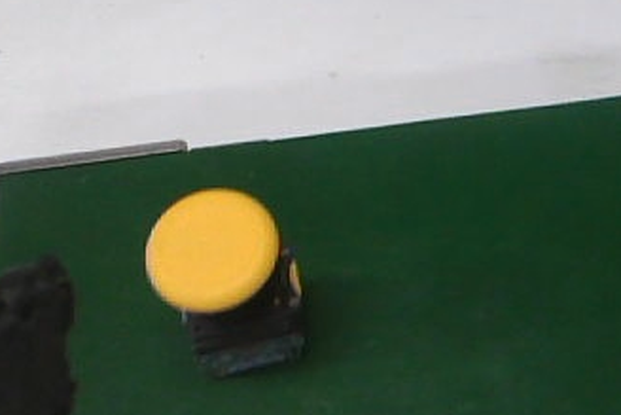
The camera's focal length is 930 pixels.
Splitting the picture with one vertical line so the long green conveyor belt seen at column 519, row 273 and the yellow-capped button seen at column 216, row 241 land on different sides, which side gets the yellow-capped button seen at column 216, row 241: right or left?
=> left
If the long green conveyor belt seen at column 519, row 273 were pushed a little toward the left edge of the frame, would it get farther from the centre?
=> no
